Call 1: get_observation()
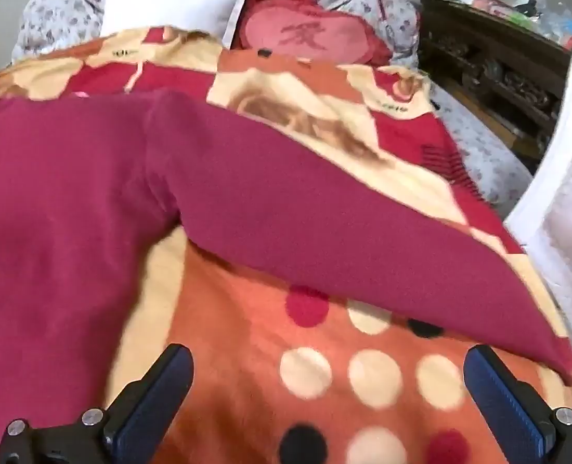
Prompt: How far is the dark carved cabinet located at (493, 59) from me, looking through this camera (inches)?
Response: About 28.3 inches

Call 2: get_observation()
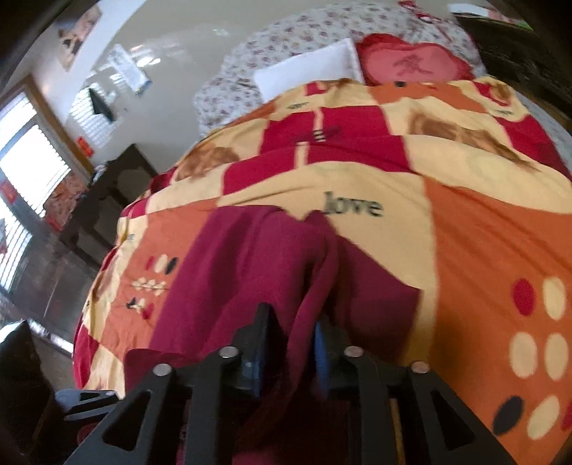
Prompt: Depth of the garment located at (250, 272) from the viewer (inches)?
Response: About 6.4 inches

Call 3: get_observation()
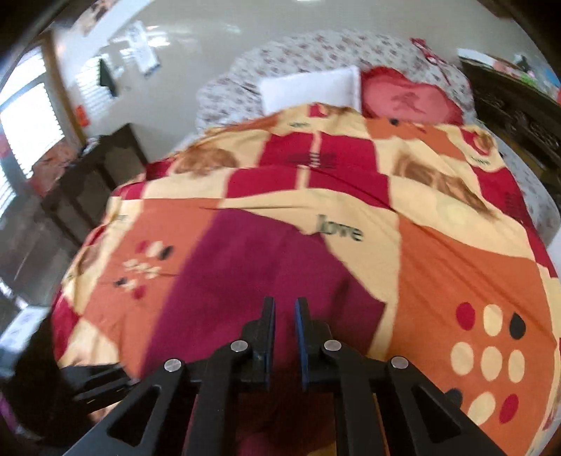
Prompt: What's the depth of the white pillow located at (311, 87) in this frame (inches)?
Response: About 25.6 inches

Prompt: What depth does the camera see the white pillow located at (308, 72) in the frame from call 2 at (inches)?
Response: About 22.6 inches

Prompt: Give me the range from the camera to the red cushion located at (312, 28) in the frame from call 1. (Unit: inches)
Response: About 28.0 inches

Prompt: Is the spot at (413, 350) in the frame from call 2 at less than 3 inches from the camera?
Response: No

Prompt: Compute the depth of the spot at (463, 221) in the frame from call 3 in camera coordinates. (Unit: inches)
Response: About 8.5 inches

